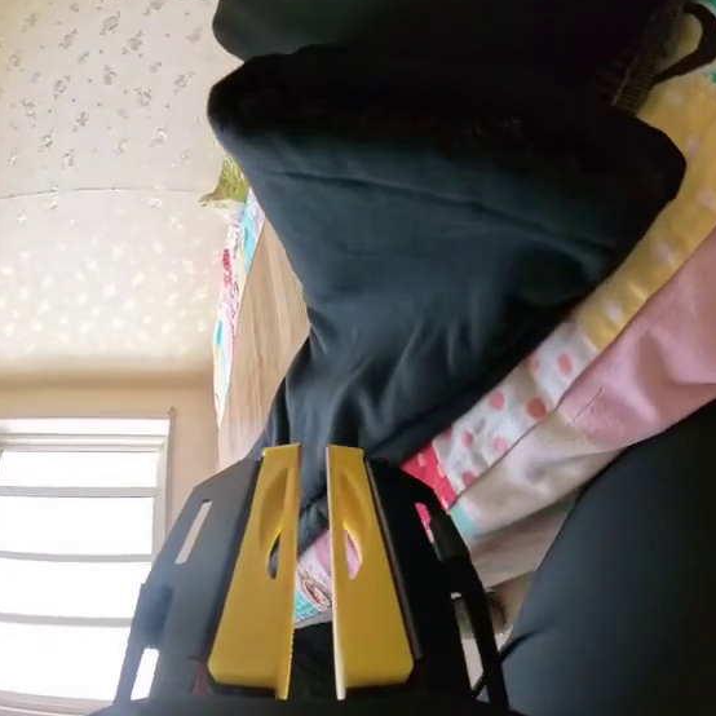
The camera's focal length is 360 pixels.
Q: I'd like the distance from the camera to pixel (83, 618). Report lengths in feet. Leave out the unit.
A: 4.9
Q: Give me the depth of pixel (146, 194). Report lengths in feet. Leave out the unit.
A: 5.8
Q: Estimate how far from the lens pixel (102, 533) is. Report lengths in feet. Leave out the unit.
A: 6.6
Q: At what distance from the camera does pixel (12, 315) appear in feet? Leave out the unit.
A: 6.1
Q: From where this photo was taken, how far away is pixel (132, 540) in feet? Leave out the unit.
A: 6.8
